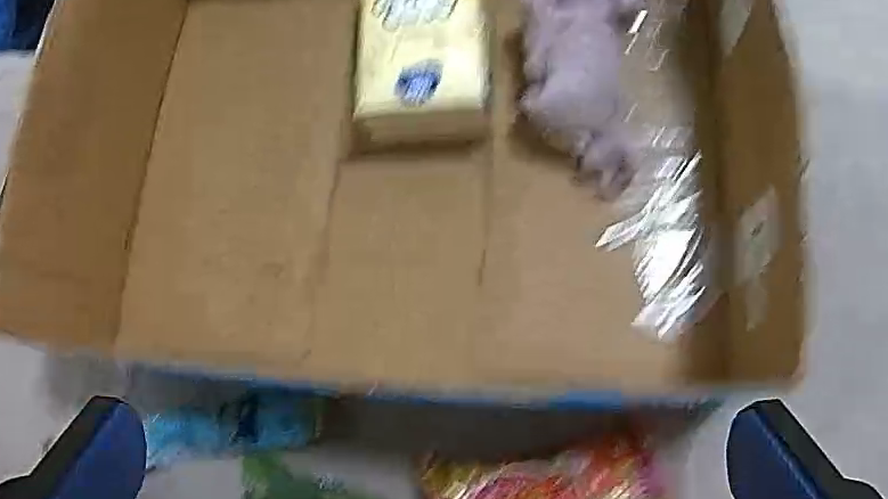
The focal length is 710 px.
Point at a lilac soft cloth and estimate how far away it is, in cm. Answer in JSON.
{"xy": [580, 63], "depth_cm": 31.9}
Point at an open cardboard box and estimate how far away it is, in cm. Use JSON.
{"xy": [74, 137], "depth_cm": 32.8}
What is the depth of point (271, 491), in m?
0.309
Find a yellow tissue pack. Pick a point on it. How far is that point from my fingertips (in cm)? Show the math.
Where the fingertips would meet: pixel (439, 394), depth ~ 12.9 cm
Yellow tissue pack: pixel (423, 57), depth ~ 33.4 cm
Ahead = object depth - fingertip depth = 33.4 - 12.9 = 20.5 cm
Right of the fingertips ~ -0.6 cm
Down from the fingertips ~ -10.5 cm
Total distance = sqrt(ahead**2 + right**2 + down**2) = sqrt(20.5**2 + (-0.6)**2 + (-10.5)**2) = 23.0 cm
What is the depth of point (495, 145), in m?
0.360
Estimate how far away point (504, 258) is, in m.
0.342
